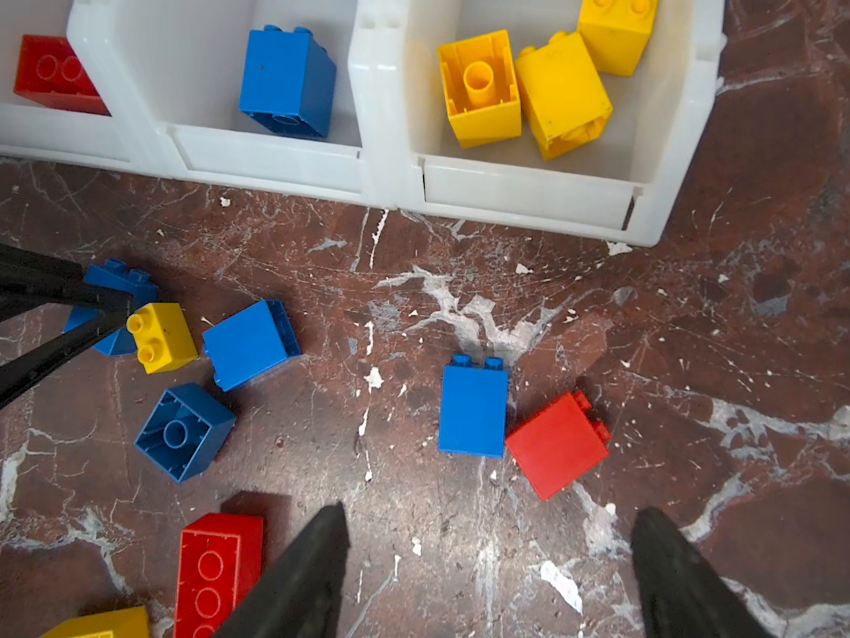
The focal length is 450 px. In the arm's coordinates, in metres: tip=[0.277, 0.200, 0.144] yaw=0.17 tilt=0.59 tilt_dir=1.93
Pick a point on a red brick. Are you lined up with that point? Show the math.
Red brick: pixel (556, 445)
Spot straight below the gripper: (522, 405)
Gap right in the image ≈ 0.017 m
Gap up in the image ≈ -0.014 m
Image right, in the arm's axes = (cos(yaw), sin(yaw)) = (cos(0.17), sin(0.17)) = (0.986, 0.169)
Image up, in the arm's axes = (-sin(yaw), cos(yaw)) = (-0.169, 0.986)
Move = gap right · image right + gap up · image up = 0.017 · (0.986, 0.169) + (-0.014) · (-0.169, 0.986) = (0.019, -0.011) m
Goal = tip + move = (0.277, 0.200) + (0.019, -0.011) = (0.296, 0.189) m
Distance to move = √(0.019² + (-0.011)²) = 0.022 m
Lined up (within 0.02 m)? 0.022 ≥ 0.02, so no
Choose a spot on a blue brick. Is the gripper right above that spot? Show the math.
Blue brick: pixel (474, 410)
Spot straight below the gripper: (522, 405)
Gap right in the image ≈ -0.022 m
Gap up in the image ≈ 0.000 m
Image right, in the arm's axes = (cos(yaw), sin(yaw)) = (cos(0.17), sin(0.17)) = (0.986, 0.169)
Image up, in the arm's axes = (-sin(yaw), cos(yaw)) = (-0.169, 0.986)
Move = gap right · image right + gap up · image up = -0.022 · (0.986, 0.169) + 0.000 · (-0.169, 0.986) = (-0.022, -0.004) m
Goal = tip + move = (0.277, 0.200) + (-0.022, -0.004) = (0.255, 0.196) m
Distance to move = √((-0.022)² + (-0.004)²) = 0.022 m
Lined up (within 0.02 m)? 0.022 ≥ 0.02, so no
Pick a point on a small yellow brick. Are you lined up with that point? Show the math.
Small yellow brick: pixel (162, 337)
Spot straight below the gripper: (522, 405)
Gap right in the image ≈ -0.186 m
Gap up in the image ≈ 0.031 m
Image right, in the arm's axes = (cos(yaw), sin(yaw)) = (cos(0.17), sin(0.17)) = (0.986, 0.169)
Image up, in the arm's axes = (-sin(yaw), cos(yaw)) = (-0.169, 0.986)
Move = gap right · image right + gap up · image up = -0.186 · (0.986, 0.169) + 0.031 · (-0.169, 0.986) = (-0.189, -0.001) m
Goal = tip + move = (0.277, 0.200) + (-0.189, -0.001) = (0.088, 0.199) m
Distance to move = √((-0.189)² + (-0.001)²) = 0.189 m
Lined up (within 0.02 m)? 0.189 ≥ 0.02, so no
